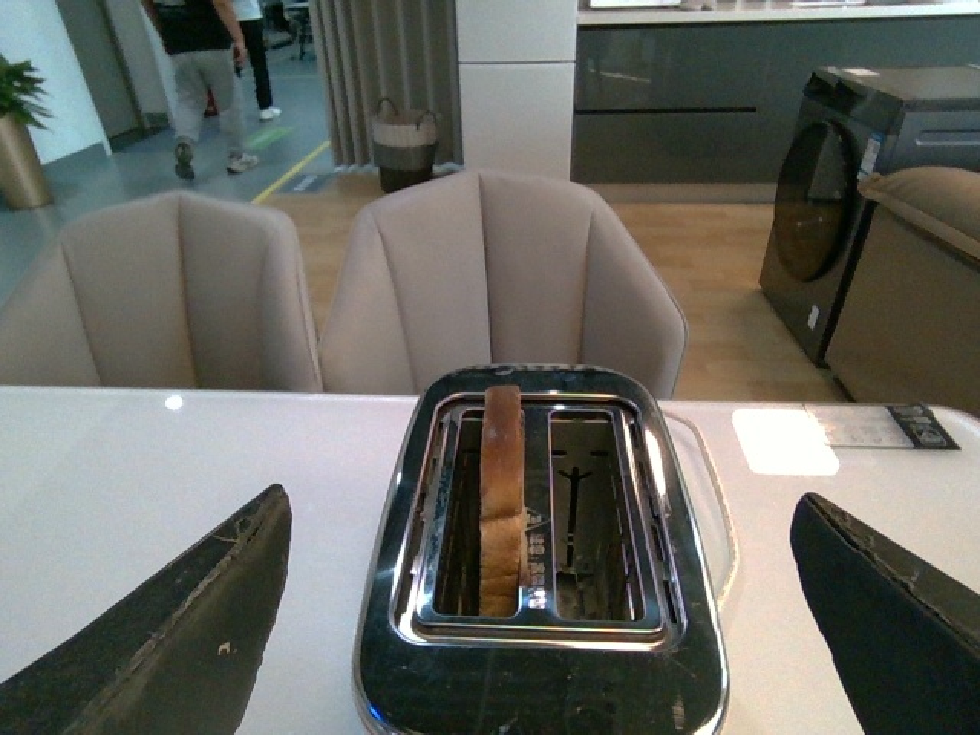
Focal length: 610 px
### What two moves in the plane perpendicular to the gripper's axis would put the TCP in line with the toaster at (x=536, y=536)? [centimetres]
The alignment correction needed for the toaster at (x=536, y=536) in the gripper's own frame is 1.4 cm to the right and 14.0 cm down.

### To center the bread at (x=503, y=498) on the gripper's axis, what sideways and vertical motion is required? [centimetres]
The sideways and vertical offset from the gripper's axis to the bread at (x=503, y=498) is 0.3 cm to the left and 11.4 cm down.

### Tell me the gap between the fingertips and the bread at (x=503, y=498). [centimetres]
The gap between the jaw tips and the bread at (x=503, y=498) is about 17.5 cm.

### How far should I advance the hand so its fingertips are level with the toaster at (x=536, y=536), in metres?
The fingertips would draw level with the toaster at (x=536, y=536) after a forward move of 0.135 m.

